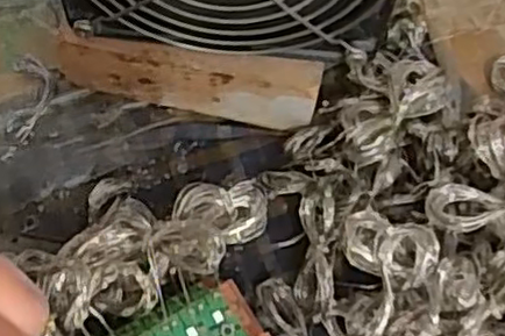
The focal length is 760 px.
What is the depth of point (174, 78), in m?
0.31
